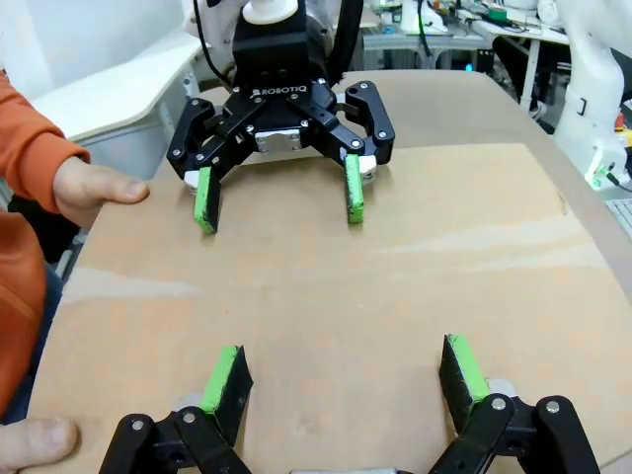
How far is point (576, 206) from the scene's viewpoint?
0.35m

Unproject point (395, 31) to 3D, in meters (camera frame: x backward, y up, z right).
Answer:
(-1.357, 0.925, 0.347)

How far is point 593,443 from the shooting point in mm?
97

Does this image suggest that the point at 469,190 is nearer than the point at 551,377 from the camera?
No

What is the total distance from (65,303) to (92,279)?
0.02 metres

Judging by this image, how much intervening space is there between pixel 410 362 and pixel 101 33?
6.579 feet

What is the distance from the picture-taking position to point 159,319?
0.18m

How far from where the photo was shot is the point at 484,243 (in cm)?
19.0

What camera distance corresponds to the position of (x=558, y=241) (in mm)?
172

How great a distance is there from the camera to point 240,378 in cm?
13.0

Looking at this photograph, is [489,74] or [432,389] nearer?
[432,389]

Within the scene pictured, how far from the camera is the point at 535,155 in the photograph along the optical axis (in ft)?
1.38

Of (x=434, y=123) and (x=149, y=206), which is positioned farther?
(x=434, y=123)

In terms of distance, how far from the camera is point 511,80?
183.0 centimetres

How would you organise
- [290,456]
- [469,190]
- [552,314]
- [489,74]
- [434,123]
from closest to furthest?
[290,456] → [552,314] → [469,190] → [434,123] → [489,74]

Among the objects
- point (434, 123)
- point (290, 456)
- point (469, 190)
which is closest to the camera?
point (290, 456)

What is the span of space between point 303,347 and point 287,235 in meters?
0.07

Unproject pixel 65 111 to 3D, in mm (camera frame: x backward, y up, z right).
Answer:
(-804, 378, -719)

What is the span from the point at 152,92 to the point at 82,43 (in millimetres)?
1021

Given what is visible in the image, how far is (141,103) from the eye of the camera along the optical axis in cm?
70.0

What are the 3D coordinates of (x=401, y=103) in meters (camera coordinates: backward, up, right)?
(-0.542, 0.226, 0.138)

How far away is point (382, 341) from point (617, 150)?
69.4 cm

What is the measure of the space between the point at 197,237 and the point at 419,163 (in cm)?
16.0
